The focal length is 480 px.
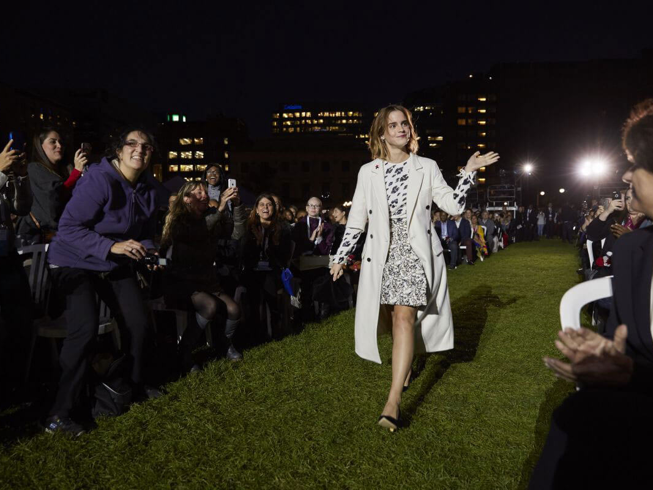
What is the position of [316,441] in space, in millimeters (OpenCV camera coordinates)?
(-69, 1329, 3224)

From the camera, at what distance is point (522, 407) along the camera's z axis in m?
3.70

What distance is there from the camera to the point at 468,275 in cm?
1259

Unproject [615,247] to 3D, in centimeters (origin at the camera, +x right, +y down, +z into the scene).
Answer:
(109, 1, 177)

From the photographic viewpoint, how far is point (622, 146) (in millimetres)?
1705

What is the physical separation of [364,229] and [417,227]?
514 millimetres

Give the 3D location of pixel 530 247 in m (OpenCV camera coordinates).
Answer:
(9.90, 0.13, 22.83)

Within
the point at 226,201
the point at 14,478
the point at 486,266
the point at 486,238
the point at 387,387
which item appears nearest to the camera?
the point at 14,478

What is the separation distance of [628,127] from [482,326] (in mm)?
5259

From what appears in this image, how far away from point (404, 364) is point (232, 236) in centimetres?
328

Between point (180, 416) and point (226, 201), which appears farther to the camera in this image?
point (226, 201)

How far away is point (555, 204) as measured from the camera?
7478cm

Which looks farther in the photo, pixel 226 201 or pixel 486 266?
pixel 486 266

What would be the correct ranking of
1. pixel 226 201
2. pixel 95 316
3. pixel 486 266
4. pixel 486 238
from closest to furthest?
pixel 95 316 < pixel 226 201 < pixel 486 266 < pixel 486 238

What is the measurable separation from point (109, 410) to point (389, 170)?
9.29 feet

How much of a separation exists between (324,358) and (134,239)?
91.2 inches

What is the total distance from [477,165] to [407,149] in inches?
26.4

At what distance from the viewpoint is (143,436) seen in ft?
10.9

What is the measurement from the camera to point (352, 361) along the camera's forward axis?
4975 millimetres

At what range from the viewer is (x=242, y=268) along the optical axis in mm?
5994

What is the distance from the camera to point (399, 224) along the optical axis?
3649 millimetres

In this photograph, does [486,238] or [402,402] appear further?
[486,238]

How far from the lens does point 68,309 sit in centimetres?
342
